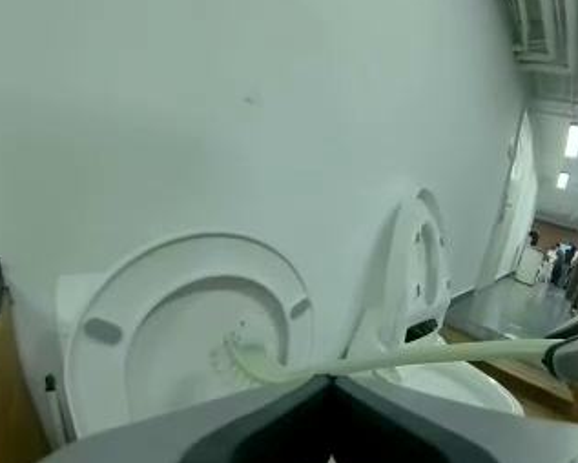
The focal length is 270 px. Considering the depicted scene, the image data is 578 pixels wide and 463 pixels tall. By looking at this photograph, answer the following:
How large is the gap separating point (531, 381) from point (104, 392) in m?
1.818

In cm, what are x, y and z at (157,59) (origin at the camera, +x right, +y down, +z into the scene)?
(-22.3, -28.5, 40.6)

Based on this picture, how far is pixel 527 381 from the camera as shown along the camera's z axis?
1039 mm

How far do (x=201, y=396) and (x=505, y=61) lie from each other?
2.526 meters

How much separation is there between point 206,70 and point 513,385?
189.8 centimetres

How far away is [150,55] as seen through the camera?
39.7 cm

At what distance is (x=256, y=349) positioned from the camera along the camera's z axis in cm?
25.7

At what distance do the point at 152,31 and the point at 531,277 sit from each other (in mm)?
5685

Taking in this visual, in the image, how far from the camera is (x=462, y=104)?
1.137 metres

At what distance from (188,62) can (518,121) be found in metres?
3.024

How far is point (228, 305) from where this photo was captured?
354 mm

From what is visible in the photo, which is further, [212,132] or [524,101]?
[524,101]

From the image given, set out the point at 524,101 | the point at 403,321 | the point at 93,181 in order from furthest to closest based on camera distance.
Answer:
the point at 524,101 > the point at 403,321 > the point at 93,181

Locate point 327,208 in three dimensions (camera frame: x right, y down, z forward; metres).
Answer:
(0.103, -0.063, 0.738)

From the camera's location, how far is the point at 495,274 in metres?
2.861

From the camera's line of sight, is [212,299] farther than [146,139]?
No

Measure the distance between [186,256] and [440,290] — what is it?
0.958 meters

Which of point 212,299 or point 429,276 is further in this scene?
point 429,276

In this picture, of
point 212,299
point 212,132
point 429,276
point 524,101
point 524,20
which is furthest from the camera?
point 524,101

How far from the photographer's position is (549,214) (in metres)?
3.476

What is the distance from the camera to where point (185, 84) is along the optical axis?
1.467 ft

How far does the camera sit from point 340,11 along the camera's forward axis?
1.939ft

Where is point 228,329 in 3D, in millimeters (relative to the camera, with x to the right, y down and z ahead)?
(-83, 130, 358)
